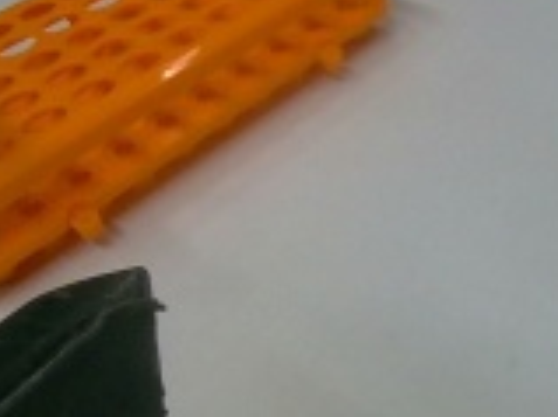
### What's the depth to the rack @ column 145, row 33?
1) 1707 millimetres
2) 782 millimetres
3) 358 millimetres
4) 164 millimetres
3) 358 millimetres

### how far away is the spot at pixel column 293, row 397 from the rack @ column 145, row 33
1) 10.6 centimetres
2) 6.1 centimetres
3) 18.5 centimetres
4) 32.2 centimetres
3) 18.5 centimetres

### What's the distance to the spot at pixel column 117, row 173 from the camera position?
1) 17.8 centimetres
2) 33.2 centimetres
2) 33.2 centimetres

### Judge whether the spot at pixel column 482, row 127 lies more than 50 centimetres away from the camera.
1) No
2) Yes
1) No

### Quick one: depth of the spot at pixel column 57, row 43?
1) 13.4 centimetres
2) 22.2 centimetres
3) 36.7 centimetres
3) 36.7 centimetres

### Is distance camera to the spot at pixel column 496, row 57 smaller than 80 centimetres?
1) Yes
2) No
1) Yes

